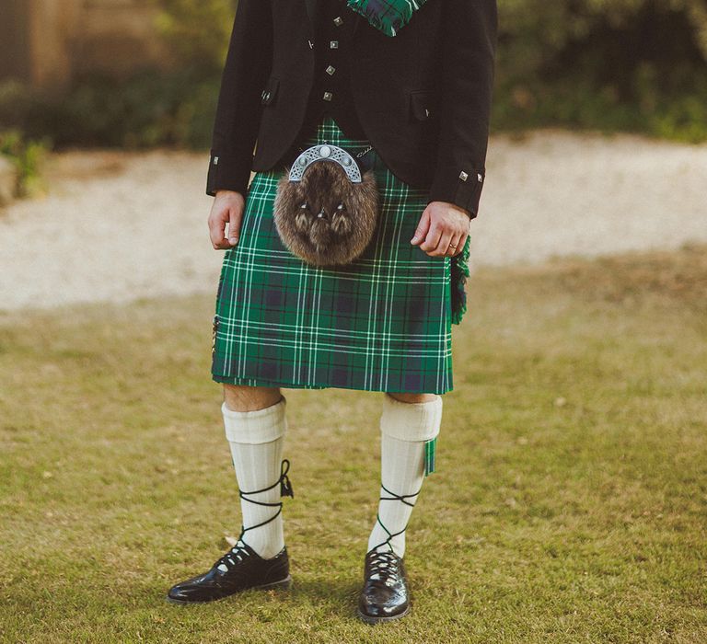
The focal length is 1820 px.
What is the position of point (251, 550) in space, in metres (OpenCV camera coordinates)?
(-0.25, 0.56, 4.46)

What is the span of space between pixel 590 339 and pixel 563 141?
11.1m

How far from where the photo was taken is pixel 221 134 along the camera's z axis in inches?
169

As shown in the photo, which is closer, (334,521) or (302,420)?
(334,521)

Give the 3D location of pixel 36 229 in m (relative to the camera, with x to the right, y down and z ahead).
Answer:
(-2.51, -0.73, 14.39)

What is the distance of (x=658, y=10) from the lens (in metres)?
20.5

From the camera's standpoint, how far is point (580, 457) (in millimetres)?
6250

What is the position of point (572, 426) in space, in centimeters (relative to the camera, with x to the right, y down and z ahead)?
(82, 39, 681)

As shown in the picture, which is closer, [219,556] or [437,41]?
[437,41]

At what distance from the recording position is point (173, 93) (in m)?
21.7

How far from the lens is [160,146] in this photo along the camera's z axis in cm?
2139

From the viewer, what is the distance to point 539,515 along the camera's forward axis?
17.9ft

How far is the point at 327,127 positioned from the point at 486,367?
14.0ft

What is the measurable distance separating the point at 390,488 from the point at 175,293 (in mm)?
6811

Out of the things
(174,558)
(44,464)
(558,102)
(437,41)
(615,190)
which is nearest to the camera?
(437,41)

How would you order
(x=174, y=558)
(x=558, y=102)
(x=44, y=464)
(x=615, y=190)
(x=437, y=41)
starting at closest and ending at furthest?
(x=437, y=41) < (x=174, y=558) < (x=44, y=464) < (x=615, y=190) < (x=558, y=102)

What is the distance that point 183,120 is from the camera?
21516mm

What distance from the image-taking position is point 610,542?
5.06 metres

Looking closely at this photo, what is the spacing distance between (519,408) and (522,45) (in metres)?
13.9

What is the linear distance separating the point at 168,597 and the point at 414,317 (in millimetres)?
955

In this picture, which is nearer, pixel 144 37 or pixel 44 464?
pixel 44 464

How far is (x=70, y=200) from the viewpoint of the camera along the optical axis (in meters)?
16.4

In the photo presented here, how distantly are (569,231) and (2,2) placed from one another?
1034 cm
